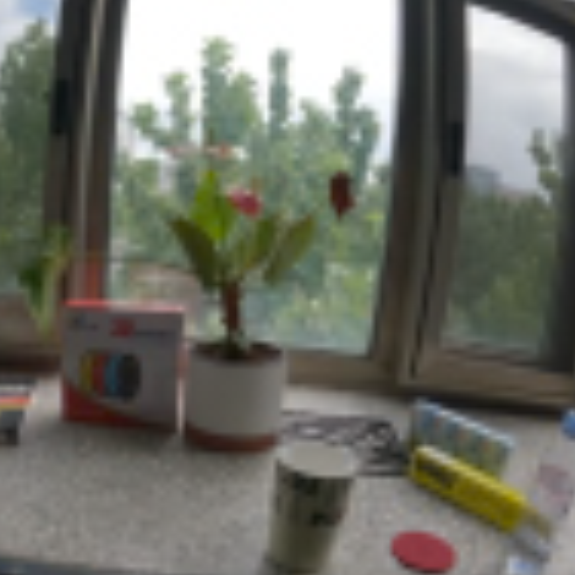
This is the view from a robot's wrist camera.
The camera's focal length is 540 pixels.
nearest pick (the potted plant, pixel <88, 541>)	pixel <88, 541>
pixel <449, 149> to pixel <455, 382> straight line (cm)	53.0
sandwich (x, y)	no sandwich in view
